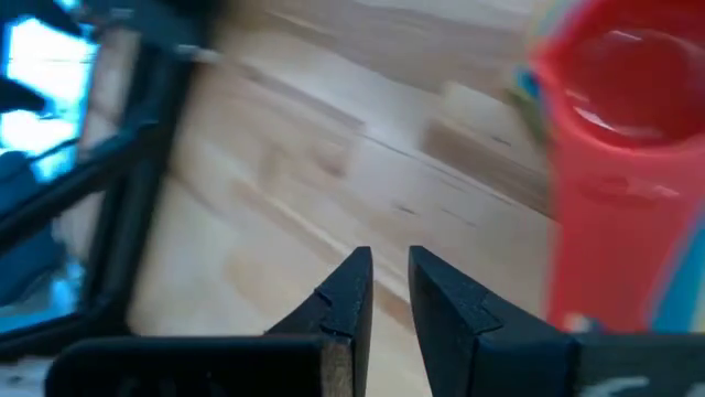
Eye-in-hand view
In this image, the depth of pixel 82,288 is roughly 401 millimeters.
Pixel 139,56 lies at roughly 329 millimeters from the camera.
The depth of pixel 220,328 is 320 millimeters.
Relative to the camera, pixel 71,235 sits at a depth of 437 millimeters.
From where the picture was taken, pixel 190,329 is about 343 millimeters away.
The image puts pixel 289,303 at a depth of 278 millimeters.
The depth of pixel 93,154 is 294 millimeters.
